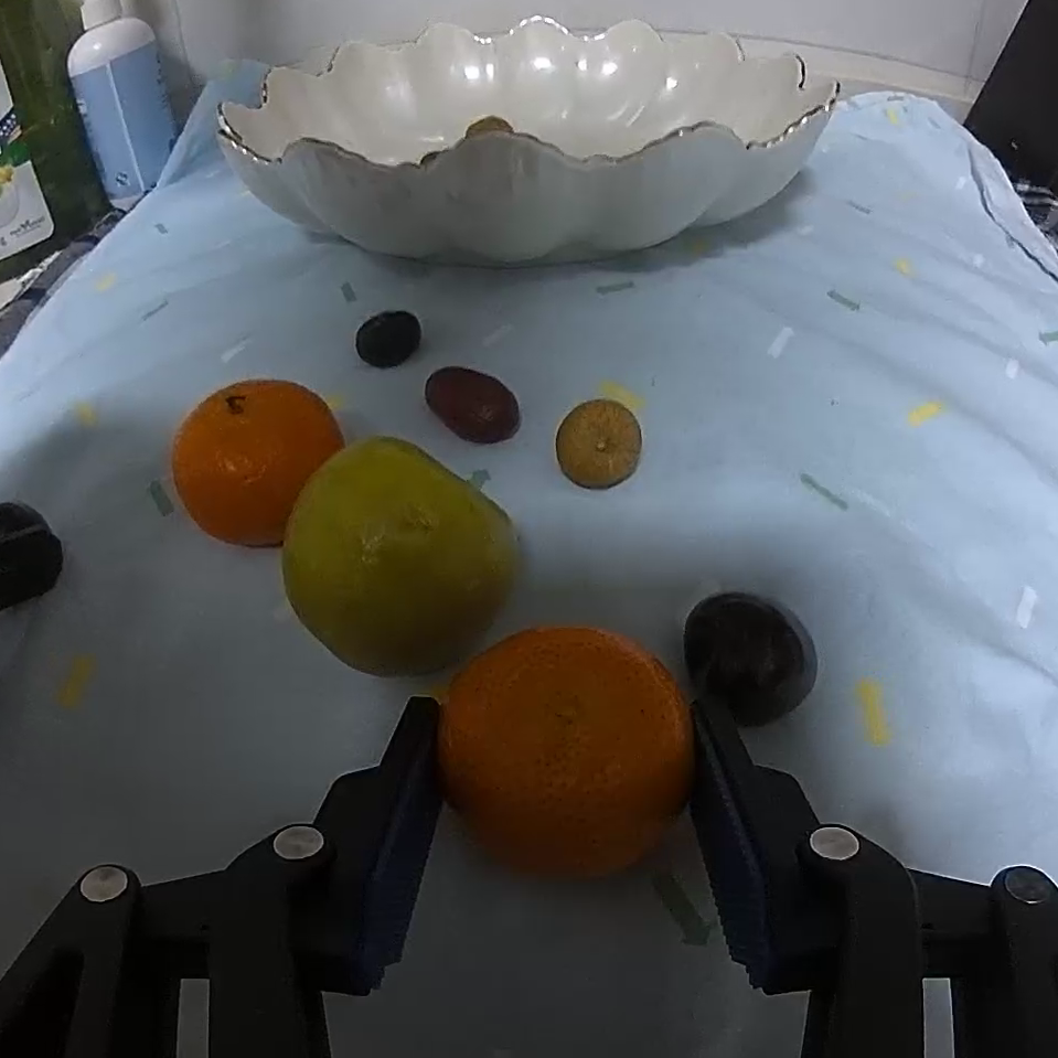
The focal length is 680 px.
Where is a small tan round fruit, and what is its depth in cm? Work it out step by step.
Pixel: (597, 441)
Edges: (598, 397), (598, 490)
Span in the image = 490 - 397 = 93 px
Real span ≈ 2.4 cm
Depth = focal length * real span / span in the image = 680 * 2.4 / 93 = 17.5 cm
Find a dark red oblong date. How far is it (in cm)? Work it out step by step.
Pixel: (470, 404)
Edges: (456, 436), (487, 374)
Span in the image = sqrt((487 - 456)^2 + (436 - 374)^2) = 69 px
Real span ≈ 1.9 cm
Depth = focal length * real span / span in the image = 680 * 1.9 / 69 = 18.7 cm
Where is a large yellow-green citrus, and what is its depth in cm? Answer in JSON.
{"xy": [395, 573], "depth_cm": 11.9}
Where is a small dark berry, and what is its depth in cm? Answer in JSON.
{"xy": [386, 338], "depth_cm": 21.0}
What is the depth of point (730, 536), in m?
0.17
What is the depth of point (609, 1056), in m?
0.09
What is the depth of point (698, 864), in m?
0.12
